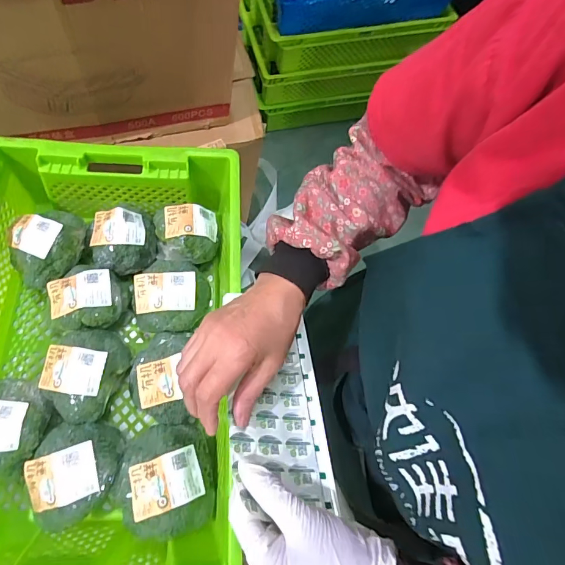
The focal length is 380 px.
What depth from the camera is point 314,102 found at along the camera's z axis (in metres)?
1.35

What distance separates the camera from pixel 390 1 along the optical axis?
1.03m

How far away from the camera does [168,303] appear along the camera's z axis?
57.1 cm

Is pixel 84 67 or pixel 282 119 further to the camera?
pixel 282 119

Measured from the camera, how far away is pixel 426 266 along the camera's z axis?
0.857 ft

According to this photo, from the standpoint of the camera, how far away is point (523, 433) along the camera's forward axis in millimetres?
221

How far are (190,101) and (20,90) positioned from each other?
31.6 centimetres

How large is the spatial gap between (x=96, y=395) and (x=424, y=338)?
1.454ft

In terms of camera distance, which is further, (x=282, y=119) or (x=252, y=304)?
(x=282, y=119)

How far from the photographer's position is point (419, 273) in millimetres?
265

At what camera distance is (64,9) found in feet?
1.54

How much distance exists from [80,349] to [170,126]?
0.51m

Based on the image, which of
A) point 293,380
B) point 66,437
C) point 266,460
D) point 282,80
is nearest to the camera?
point 266,460

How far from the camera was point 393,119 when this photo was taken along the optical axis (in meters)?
0.32

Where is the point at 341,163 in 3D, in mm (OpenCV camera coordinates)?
(54, -121, 381)

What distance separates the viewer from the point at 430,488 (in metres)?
0.28

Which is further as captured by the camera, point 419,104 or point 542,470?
point 419,104

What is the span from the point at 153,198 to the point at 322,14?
30.31 inches

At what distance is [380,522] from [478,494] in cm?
18.6

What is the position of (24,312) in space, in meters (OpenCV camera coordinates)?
(-0.448, 0.050, 0.606)

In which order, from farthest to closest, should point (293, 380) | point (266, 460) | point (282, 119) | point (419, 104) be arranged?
point (282, 119) > point (293, 380) > point (266, 460) > point (419, 104)

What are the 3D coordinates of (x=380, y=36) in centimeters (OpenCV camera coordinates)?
(28.2, -74.2, 112.6)

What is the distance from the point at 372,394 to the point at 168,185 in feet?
1.52
